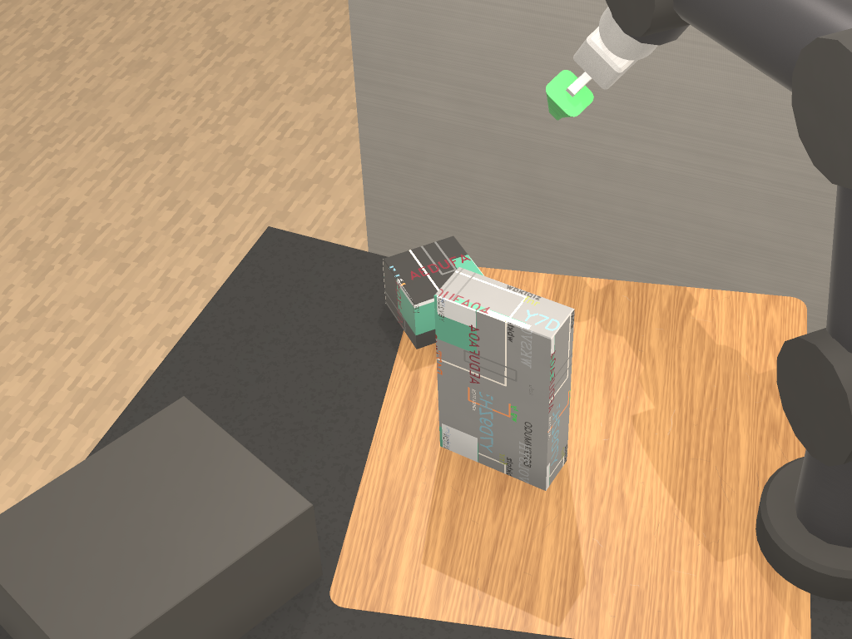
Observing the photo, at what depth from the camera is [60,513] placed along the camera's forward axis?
3.334 ft

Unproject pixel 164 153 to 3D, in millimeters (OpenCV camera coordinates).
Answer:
(-543, -344, 2966)

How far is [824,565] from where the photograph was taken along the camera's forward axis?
1019mm

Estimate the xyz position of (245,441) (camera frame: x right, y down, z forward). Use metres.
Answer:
(-0.148, 0.100, 1.173)

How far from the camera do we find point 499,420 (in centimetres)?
109.8

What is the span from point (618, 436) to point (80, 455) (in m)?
1.407

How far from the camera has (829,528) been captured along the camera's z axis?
3.358ft

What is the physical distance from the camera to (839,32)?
828mm

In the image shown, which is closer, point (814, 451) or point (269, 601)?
point (814, 451)

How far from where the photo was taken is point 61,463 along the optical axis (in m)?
2.348

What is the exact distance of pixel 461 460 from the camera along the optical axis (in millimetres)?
1149

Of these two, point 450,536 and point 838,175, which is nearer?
point 838,175

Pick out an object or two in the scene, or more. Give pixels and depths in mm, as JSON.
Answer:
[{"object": "box", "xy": [503, 376], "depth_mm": 1062}]

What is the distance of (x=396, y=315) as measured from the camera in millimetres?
1268

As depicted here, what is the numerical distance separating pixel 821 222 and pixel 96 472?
74.1 cm

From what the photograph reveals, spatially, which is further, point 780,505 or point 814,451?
point 780,505

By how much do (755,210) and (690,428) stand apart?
1.084 ft

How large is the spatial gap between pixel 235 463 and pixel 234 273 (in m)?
0.320
